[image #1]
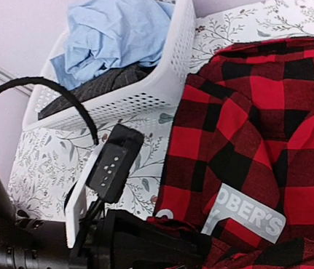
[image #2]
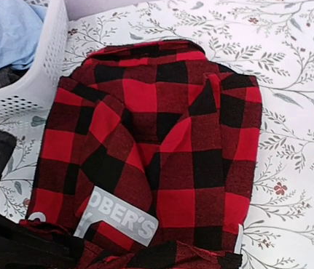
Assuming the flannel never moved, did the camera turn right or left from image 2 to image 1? Left.
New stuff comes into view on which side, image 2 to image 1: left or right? Left.
